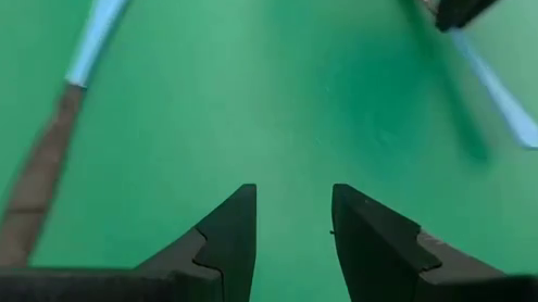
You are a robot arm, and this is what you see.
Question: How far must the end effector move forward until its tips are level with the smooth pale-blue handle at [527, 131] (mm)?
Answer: 137 mm

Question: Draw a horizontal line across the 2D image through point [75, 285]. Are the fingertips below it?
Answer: No

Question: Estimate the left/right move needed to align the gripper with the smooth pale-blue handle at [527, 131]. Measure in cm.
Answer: Right 17.7 cm

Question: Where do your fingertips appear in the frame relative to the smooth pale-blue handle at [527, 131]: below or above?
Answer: Below

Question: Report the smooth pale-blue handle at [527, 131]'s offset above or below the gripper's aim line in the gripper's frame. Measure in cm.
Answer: Down 2.9 cm

